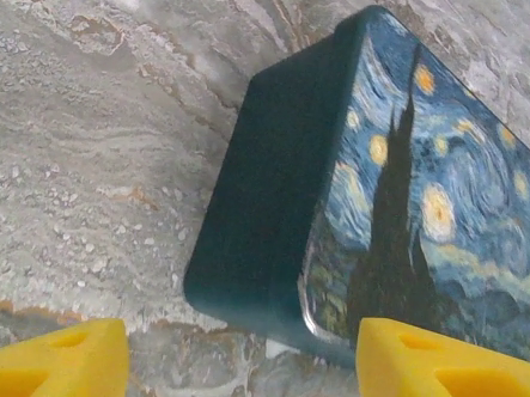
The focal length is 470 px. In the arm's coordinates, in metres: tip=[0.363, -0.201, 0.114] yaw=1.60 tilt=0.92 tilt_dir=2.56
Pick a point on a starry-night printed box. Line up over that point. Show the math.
Starry-night printed box: pixel (421, 191)
Where the gripper would land: (80, 321)
Gap right in the picture ≈ 0.100 m
Gap up in the picture ≈ 0.047 m
Picture right, in the arm's axes = (cos(yaw), sin(yaw)) = (cos(1.60), sin(1.60)) = (-0.029, 1.000)
Picture up, in the arm's axes = (-sin(yaw), cos(yaw)) = (-1.000, -0.029)
Move = gap right × picture right + gap up × picture up = 0.100 × (-0.029, 1.000) + 0.047 × (-1.000, -0.029) = (-0.050, 0.099) m
New position = tip + move = (0.363, -0.201) + (-0.050, 0.099) = (0.313, -0.102) m
Distance to move = √((-0.050)² + 0.099²) = 0.111 m
Already lined up (within 0.02 m)? 0.111 ≥ 0.02, so no
